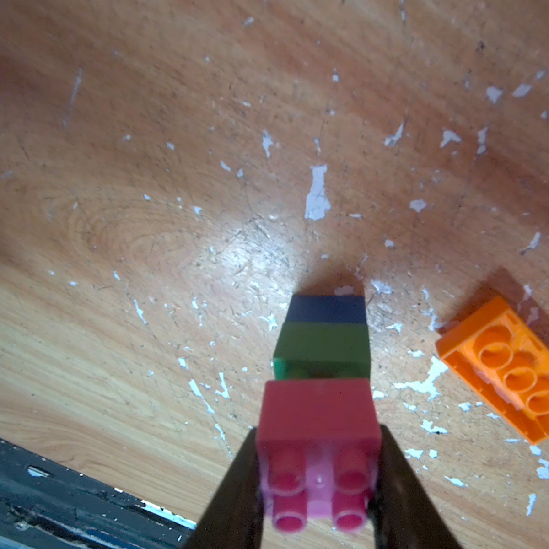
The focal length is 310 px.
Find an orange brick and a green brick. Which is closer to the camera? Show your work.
Orange brick: pixel (515, 370), depth ≈ 12.4 cm
Green brick: pixel (320, 351), depth ≈ 9.9 cm
Compare the depths: 9.9 < 12.4
Closer to the camera: green brick
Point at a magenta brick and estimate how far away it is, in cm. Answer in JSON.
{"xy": [319, 413], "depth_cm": 8.0}
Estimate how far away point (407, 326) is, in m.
0.136
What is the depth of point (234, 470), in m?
0.075
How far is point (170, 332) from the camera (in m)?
0.149
